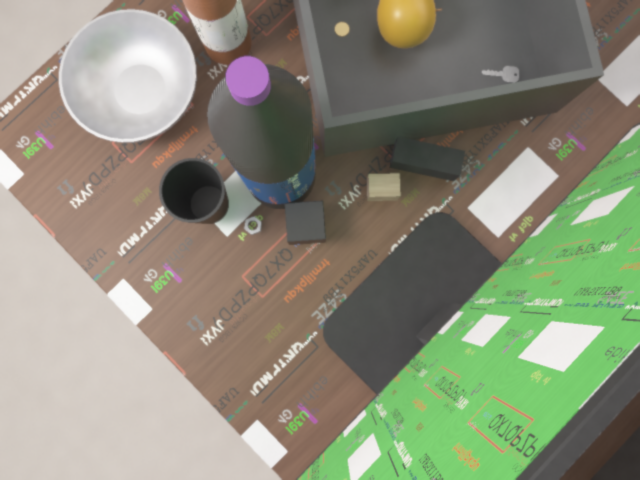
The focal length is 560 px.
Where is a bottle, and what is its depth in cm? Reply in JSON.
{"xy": [265, 130], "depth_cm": 43.1}
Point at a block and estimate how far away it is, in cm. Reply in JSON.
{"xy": [305, 222], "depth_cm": 64.6}
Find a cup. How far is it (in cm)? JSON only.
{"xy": [194, 192], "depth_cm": 69.1}
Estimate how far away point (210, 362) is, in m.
0.675
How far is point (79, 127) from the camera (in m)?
0.706
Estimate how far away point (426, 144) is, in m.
0.667
